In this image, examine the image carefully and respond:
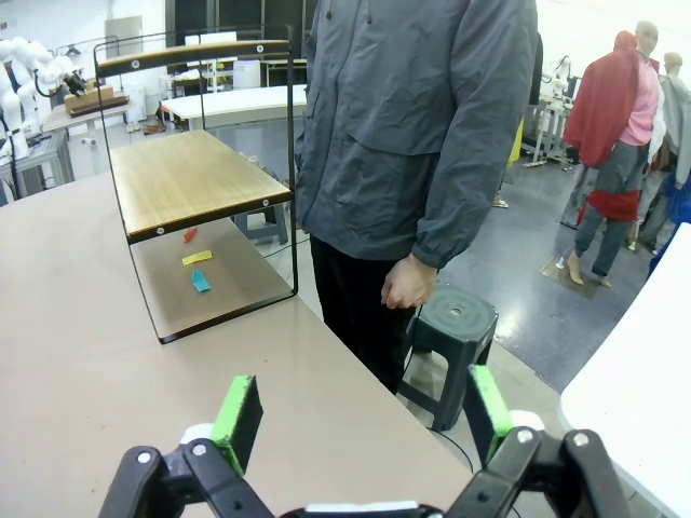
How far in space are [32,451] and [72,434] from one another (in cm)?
6.0

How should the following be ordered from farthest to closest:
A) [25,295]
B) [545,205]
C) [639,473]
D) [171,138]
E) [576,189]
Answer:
1. [545,205]
2. [576,189]
3. [171,138]
4. [25,295]
5. [639,473]

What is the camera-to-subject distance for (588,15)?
3.46 metres

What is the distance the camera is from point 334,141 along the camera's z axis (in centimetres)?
65.3

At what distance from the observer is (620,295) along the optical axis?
6.931ft

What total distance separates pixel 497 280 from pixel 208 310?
197.6 cm

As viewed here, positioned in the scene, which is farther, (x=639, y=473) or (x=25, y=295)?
(x=25, y=295)

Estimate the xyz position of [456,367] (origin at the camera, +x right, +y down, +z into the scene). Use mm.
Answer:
(352, 319, 1184)

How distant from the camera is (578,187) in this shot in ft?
8.82

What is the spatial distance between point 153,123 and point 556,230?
5725 mm

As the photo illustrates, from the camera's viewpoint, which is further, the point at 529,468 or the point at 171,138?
the point at 171,138

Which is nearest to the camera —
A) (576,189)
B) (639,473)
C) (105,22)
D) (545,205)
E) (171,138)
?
(639,473)

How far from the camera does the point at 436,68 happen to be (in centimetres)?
49.6

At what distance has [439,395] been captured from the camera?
4.435 feet

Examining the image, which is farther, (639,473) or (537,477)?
(639,473)

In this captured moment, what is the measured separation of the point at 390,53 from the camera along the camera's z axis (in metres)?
0.52

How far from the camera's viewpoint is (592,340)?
1757 mm

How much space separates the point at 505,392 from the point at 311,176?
49.93 inches

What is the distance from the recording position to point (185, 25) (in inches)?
203.86

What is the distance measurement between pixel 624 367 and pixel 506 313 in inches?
60.53

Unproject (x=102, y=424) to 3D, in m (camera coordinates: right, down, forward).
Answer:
(-0.272, 0.174, 0.348)

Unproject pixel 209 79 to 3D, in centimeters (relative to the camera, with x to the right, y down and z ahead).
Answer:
(-195.5, -270.6, 489.2)

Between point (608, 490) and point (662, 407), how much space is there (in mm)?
512
